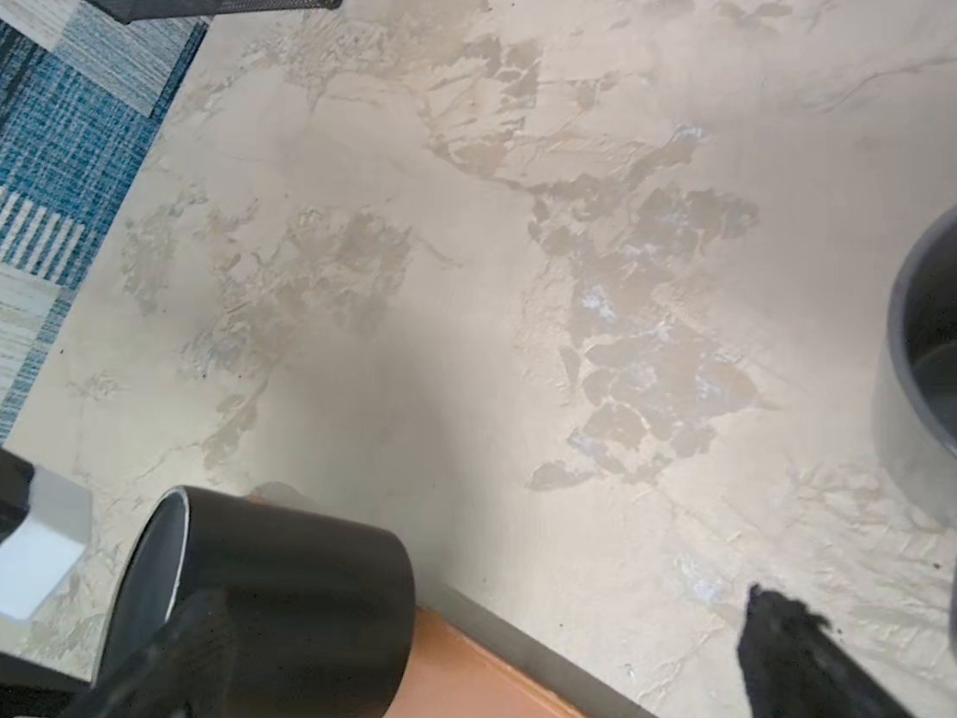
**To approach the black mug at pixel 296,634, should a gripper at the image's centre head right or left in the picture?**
left

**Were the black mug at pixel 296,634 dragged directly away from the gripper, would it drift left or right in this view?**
left

